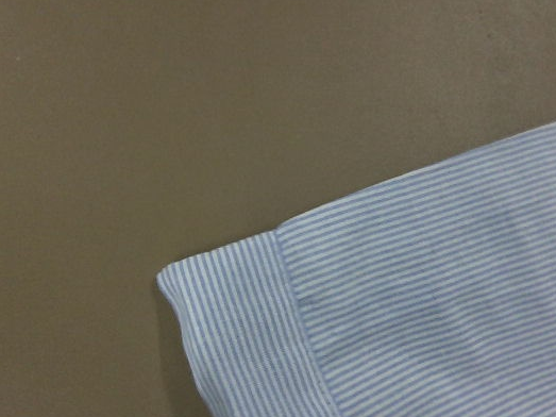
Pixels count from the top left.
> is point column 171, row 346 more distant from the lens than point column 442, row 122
Nope.
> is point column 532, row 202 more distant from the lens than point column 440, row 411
Yep.
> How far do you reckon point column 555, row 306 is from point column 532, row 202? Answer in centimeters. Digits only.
4.0
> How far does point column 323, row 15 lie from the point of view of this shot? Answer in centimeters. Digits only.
19.3
